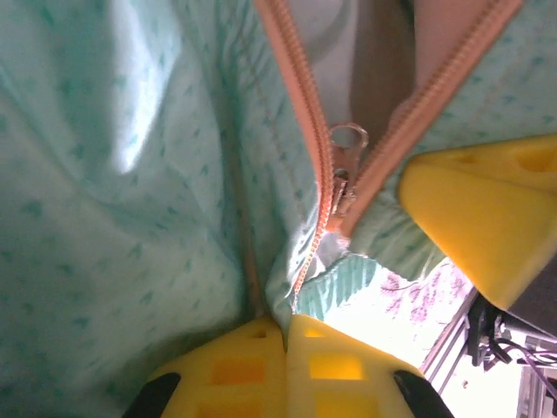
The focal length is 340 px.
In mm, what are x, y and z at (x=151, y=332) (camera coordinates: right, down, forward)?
(-25, 24, 66)

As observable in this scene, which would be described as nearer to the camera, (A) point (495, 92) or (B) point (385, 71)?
(A) point (495, 92)

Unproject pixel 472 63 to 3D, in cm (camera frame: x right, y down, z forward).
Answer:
(4.4, -3.4, 7.8)

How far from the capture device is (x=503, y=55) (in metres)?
0.077

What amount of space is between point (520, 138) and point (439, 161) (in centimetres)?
1.9

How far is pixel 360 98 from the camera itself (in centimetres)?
14.4

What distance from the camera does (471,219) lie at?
0.259 feet

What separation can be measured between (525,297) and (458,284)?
0.251 m

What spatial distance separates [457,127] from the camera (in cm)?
8.3

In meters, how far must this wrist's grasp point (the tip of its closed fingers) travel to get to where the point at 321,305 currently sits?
0.047

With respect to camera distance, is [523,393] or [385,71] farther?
[523,393]

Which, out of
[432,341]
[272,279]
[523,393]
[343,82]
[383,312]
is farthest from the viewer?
[523,393]

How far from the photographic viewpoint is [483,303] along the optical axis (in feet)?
1.145

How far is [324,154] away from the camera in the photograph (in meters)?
0.087

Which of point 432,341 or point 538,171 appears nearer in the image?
point 538,171

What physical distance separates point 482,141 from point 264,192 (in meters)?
0.055

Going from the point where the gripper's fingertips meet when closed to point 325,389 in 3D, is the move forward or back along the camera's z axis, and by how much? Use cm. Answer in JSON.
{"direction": "back", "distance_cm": 3.5}

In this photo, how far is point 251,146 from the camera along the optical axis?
0.078m

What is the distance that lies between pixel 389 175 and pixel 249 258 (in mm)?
45

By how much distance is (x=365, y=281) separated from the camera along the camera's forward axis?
0.163m

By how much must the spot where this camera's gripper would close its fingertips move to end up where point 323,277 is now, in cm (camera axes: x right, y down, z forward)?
(1.5, -0.7, 4.2)

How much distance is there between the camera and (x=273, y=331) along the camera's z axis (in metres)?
0.080

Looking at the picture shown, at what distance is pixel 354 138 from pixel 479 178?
0.234ft

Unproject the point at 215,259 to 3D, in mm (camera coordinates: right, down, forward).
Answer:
(-14, 11, 74)

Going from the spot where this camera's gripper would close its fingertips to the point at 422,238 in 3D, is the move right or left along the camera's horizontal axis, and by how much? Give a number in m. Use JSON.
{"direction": "right", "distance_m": 0.042}

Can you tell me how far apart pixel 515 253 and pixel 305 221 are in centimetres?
4.6

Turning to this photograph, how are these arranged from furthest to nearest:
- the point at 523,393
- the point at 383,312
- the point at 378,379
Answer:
the point at 523,393 → the point at 383,312 → the point at 378,379
